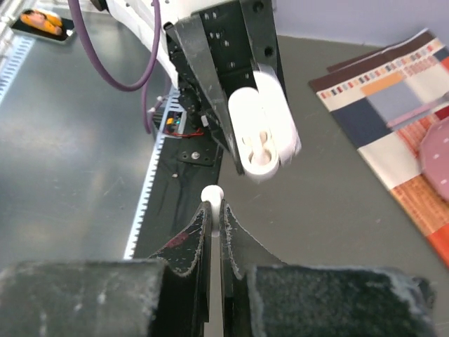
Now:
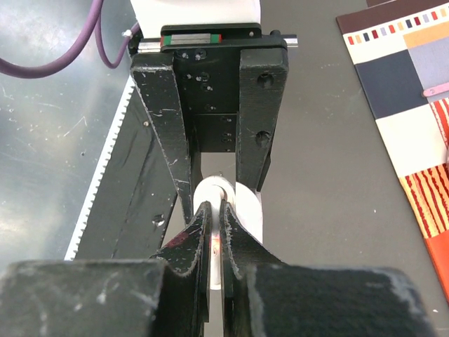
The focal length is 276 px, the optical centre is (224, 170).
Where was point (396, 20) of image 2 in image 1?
[352, 78]
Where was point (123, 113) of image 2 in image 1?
[154, 170]
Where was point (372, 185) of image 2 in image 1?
[369, 200]
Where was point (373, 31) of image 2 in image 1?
[337, 87]
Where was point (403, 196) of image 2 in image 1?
[396, 205]
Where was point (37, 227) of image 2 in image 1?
hidden
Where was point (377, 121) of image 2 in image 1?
[359, 149]
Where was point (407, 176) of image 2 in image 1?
[395, 187]
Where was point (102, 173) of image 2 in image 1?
[140, 222]
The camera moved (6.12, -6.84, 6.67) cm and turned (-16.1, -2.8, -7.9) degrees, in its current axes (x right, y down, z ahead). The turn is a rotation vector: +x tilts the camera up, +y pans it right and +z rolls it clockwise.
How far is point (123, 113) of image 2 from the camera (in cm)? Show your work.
Match in image 1: (154, 170)
Lens distortion: small
With the camera's turn undone = (154, 170) rotated by (16.1, 2.8, 7.9) degrees = (172, 82)
Shift in x = 172 - 123 = 49 px
Pixels from centre = 172 - 224 = -52 px
Depth = (focal length * move right - pixels from centre * move ahead) / shift = (276 * 6.12 - (-52) * 6.67) / 49 = (1689.12 - (-346.84)) / 49 = 2035.96 / 49 = 41.6 cm
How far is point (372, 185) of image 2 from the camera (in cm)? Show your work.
Match in image 1: (369, 200)
Lens distortion: small
With the camera's turn undone = (369, 200) rotated by (16.1, 2.8, 7.9) degrees = (386, 143)
Shift in y = 143 - 185 = -42 px
Pixels from centre = 143 - 170 = -27 px
Depth = (focal length * move down - pixels from centre * move ahead) / shift = (276 * (-6.84) - (-27) * 6.67) / (-42) = (-1887.84 - (-180.09)) / (-42) = -1707.75 / (-42) = 40.7 cm
